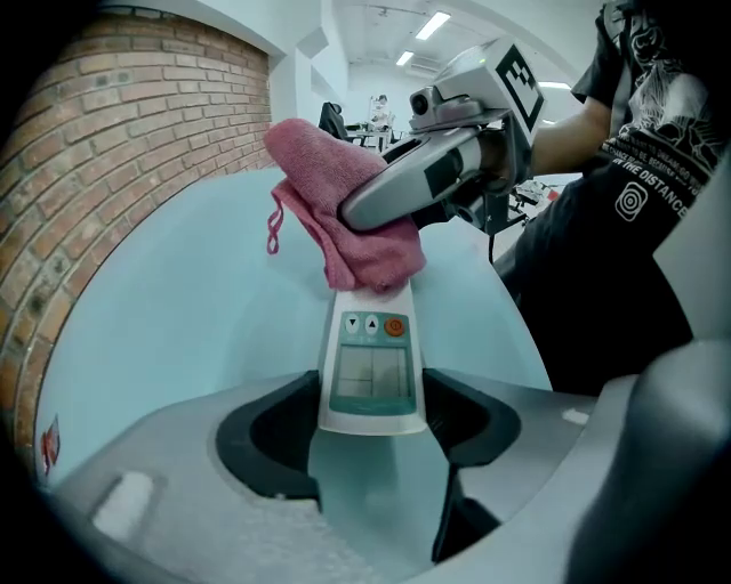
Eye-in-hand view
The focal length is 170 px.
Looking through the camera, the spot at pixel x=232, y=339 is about 10.8 cm away.
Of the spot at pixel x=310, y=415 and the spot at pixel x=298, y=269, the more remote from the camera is the spot at pixel x=298, y=269.
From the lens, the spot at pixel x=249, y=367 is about 9.8 cm away.
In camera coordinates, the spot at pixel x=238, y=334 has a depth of 11.1 cm.
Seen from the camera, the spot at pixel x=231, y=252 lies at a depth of 17.0 cm.
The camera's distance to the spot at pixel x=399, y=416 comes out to 7.2 cm.
